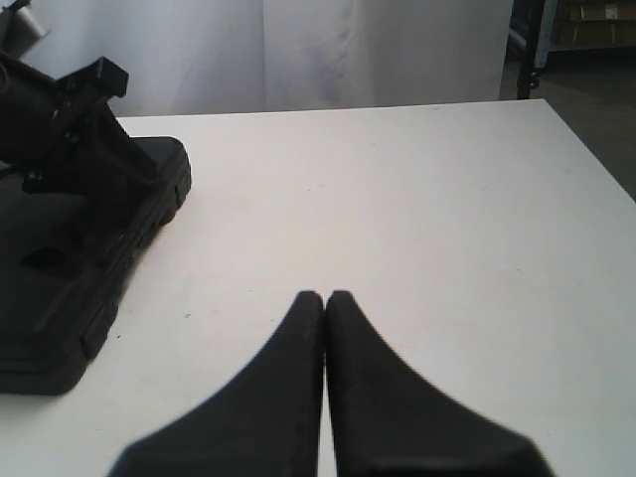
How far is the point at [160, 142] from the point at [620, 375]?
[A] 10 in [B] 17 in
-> [B] 17 in
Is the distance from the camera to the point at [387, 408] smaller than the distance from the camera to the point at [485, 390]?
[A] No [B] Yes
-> [B] Yes
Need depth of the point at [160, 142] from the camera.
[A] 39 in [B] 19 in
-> [B] 19 in
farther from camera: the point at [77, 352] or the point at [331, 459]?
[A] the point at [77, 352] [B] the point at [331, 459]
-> [A] the point at [77, 352]
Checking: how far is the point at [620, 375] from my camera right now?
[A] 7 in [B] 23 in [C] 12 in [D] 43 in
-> [C] 12 in
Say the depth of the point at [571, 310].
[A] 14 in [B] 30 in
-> [A] 14 in
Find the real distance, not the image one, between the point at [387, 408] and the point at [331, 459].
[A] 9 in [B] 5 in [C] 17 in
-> [A] 9 in
